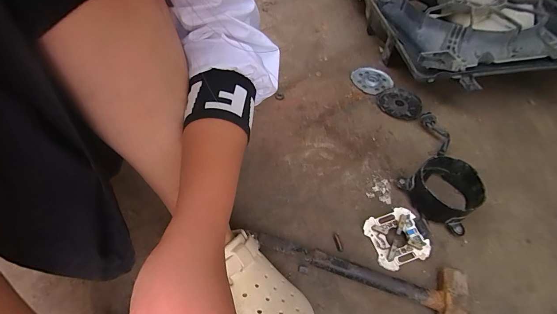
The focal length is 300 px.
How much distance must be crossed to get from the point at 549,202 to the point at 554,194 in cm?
3.0

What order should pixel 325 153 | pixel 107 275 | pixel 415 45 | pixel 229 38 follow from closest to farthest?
1. pixel 229 38
2. pixel 107 275
3. pixel 325 153
4. pixel 415 45

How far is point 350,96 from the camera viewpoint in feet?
2.503

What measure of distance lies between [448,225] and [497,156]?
0.868 feet

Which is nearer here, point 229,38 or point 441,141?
point 229,38

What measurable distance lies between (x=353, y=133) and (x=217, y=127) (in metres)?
0.478

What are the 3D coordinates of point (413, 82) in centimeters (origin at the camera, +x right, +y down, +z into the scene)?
(33.6, -18.6, 76.3)

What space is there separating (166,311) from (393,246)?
42.1 cm

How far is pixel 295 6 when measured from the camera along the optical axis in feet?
3.467

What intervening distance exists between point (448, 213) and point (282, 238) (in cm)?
27.6

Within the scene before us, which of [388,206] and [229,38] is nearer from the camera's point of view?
[229,38]

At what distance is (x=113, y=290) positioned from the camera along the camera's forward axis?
443 mm

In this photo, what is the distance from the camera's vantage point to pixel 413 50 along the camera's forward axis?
2.396ft

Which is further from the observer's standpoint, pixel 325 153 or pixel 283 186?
pixel 325 153

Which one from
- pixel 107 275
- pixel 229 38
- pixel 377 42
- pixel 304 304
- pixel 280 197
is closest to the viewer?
pixel 229 38

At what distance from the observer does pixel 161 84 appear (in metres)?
0.252

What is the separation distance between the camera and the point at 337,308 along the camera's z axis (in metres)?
0.453

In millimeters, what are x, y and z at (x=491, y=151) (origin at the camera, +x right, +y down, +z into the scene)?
(475, -13, 686)

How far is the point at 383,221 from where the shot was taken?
0.527 meters

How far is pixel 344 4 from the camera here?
1076 mm

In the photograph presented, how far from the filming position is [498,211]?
0.569m

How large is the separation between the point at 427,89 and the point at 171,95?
26.55 inches

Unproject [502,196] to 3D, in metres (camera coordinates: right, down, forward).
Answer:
(0.430, 0.076, 0.592)
